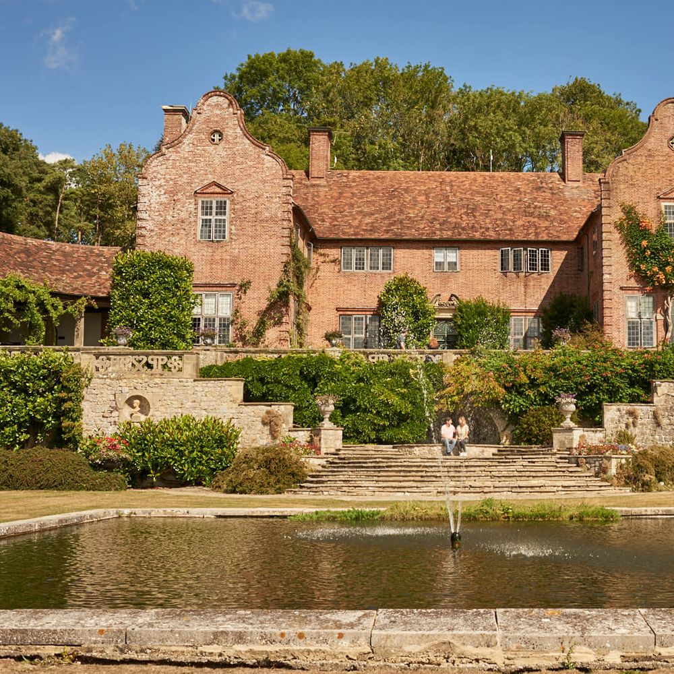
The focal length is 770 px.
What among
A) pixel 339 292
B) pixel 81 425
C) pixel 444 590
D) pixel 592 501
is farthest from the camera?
pixel 339 292

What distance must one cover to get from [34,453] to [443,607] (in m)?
16.9

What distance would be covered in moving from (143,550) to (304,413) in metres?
14.8

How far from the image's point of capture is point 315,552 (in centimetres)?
1111

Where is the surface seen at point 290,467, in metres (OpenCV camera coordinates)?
(-1.29, 3.60, 21.11)

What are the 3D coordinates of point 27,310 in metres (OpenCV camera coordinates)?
(-12.12, -1.04, 29.97)

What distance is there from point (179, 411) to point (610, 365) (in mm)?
14306

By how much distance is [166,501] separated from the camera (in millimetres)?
17953

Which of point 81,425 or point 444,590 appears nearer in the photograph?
point 444,590

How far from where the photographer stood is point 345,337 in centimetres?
3522

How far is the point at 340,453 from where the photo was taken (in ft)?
76.9

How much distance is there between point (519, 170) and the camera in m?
54.4

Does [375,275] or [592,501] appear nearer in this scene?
[592,501]

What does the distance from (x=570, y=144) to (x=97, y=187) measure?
31471mm

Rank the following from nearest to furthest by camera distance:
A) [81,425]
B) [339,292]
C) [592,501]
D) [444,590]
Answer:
[444,590], [592,501], [81,425], [339,292]

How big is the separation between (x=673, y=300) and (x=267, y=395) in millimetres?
17256

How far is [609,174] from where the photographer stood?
31.7 m

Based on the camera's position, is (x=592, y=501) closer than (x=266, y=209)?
Yes

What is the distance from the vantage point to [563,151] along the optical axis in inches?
1528

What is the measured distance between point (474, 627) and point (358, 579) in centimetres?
332

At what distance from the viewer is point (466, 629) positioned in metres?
5.92

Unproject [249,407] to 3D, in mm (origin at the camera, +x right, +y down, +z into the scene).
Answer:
(-2797, 2240, 24344)

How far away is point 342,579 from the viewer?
9.12m
